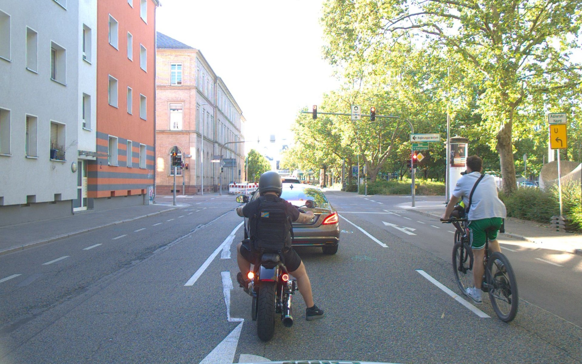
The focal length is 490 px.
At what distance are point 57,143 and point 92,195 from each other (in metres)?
3.92

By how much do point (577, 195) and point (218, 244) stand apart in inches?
449

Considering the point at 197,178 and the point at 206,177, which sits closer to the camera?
the point at 197,178

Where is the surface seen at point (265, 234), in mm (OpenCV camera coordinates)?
(-304, 524, 4854)

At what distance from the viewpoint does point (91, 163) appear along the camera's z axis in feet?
71.8

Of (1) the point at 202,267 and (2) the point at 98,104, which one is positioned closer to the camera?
(1) the point at 202,267

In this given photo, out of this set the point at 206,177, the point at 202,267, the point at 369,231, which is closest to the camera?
the point at 202,267

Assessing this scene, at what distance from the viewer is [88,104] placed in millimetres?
21243

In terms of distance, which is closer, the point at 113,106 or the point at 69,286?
the point at 69,286

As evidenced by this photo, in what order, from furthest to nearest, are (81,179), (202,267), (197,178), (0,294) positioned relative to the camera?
(197,178) > (81,179) > (202,267) > (0,294)

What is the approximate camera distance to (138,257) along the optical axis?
10.1m

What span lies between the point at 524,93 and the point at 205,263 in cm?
1799

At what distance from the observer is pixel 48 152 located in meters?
17.3

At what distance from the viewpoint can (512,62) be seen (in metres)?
17.6

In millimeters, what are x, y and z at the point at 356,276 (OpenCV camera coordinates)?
(981, 1501, 7951)

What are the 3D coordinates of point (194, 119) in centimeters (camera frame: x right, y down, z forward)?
(-994, -555, 4813)

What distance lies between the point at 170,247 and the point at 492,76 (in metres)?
13.8

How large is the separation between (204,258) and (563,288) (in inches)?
249

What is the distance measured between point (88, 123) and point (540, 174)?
18.5 meters

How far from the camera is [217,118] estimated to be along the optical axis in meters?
60.6

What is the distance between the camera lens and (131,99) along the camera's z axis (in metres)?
26.7

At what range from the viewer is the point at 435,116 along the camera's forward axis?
168 feet

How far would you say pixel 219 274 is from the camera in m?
8.16
